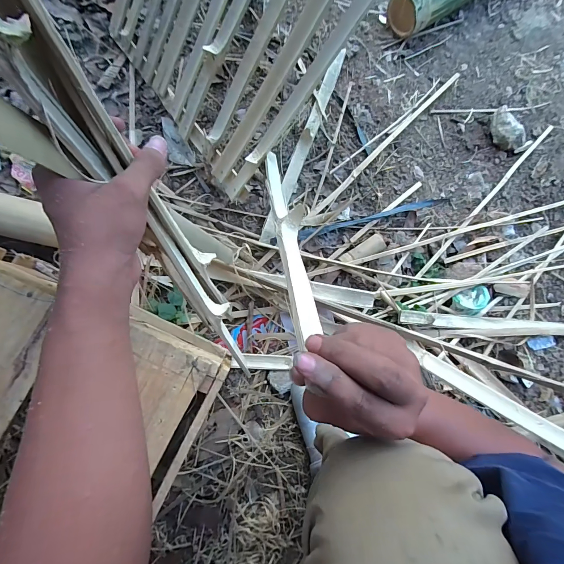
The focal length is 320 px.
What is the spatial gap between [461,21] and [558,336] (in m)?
0.79

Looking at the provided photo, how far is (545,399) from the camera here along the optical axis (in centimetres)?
67.6

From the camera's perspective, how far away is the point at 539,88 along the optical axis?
30.63 inches

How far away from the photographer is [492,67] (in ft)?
2.56

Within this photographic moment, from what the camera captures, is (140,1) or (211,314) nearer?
(211,314)

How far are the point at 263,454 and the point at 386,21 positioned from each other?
100.4 centimetres

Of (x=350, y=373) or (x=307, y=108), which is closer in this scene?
(x=350, y=373)

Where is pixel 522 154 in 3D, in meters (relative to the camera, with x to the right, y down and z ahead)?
(0.561, -0.299, 0.739)

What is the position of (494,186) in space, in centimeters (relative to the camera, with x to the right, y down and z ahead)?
(48.6, -21.8, 72.4)

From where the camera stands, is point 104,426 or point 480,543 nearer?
point 480,543

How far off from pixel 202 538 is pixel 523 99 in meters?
1.17

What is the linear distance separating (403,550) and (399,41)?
0.96m

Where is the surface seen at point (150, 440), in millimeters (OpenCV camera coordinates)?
(-112, 134, 268)

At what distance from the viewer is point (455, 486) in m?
0.18

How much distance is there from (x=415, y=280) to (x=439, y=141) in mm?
345

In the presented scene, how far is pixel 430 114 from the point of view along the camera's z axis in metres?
0.75

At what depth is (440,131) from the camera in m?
0.74

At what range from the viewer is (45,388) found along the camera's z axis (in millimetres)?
208

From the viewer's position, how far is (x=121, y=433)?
0.23 metres

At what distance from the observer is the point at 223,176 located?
607mm

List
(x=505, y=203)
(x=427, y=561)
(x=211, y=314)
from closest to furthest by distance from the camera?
1. (x=427, y=561)
2. (x=211, y=314)
3. (x=505, y=203)

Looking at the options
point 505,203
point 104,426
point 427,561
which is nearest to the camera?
point 427,561

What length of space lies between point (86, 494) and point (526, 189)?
3.123ft
